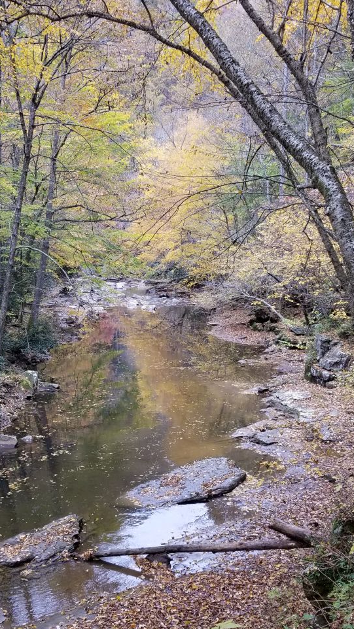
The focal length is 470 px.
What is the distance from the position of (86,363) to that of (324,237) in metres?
15.1

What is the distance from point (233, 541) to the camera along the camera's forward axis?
6.55 metres

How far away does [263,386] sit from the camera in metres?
15.2

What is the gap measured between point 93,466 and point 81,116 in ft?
29.2

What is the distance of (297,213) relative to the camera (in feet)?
46.2

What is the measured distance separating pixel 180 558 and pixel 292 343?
13.7m

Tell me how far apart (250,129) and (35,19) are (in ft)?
37.7

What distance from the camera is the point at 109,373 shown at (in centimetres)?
1742

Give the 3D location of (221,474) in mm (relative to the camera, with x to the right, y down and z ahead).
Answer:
(868, 3147, 9087)

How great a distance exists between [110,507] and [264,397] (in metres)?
7.29

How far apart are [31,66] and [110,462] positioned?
361 inches

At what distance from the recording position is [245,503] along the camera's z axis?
798cm

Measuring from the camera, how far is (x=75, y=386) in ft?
51.2

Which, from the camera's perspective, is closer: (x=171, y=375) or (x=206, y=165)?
(x=171, y=375)

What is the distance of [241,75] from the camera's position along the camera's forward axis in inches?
156

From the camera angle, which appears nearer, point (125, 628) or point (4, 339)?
point (125, 628)

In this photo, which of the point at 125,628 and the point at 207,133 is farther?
the point at 207,133

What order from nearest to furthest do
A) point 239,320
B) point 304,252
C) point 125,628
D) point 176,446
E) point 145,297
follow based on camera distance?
point 125,628
point 176,446
point 304,252
point 239,320
point 145,297

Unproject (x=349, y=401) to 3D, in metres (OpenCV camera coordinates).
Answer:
(4.58, 2.34, 12.60)

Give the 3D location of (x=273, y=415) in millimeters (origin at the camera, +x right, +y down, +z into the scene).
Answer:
(2585, 2729, 12589)

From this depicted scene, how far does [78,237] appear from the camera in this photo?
53.8 feet

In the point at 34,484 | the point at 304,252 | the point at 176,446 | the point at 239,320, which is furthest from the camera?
the point at 239,320

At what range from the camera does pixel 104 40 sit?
41.1 ft
